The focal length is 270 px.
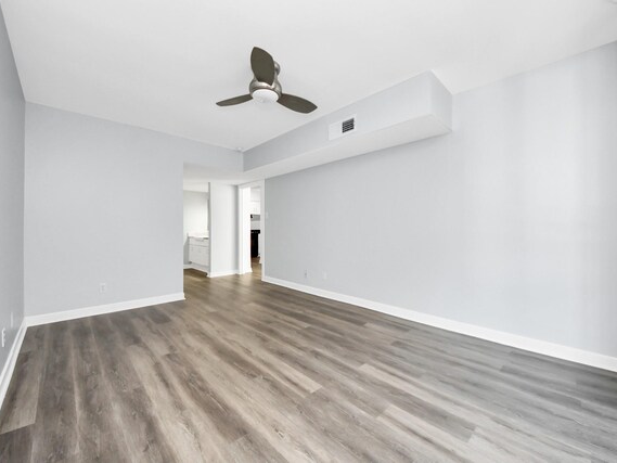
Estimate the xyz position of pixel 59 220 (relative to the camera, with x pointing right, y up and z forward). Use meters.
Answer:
(-3.11, 0.13, 3.26)

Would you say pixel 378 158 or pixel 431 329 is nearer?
pixel 431 329

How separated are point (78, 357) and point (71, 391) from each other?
0.63 metres

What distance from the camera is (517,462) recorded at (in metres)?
1.33

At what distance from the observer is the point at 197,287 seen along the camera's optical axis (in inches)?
200

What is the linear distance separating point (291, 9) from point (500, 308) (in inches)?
127

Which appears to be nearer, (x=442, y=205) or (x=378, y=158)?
(x=442, y=205)

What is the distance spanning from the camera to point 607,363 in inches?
86.4

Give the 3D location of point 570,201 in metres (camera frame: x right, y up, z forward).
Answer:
(2.30, 0.27, 2.37)

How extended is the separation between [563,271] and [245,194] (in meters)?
5.77

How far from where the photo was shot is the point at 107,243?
3624 mm

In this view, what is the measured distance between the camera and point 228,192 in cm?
646

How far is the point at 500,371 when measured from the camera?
218 cm

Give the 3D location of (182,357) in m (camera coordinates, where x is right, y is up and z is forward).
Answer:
(-1.13, -1.13, 2.37)

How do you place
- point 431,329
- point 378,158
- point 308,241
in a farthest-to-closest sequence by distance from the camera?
point 308,241 > point 378,158 > point 431,329

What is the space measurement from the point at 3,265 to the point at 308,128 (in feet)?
11.0

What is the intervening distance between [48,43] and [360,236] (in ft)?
12.5

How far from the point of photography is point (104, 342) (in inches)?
105

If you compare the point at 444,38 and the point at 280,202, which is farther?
the point at 280,202

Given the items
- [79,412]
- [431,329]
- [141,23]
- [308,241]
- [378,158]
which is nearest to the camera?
[79,412]

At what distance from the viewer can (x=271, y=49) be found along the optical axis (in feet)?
7.41

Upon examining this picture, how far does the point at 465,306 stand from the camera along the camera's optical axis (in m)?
2.94

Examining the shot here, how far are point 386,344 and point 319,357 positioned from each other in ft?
2.45
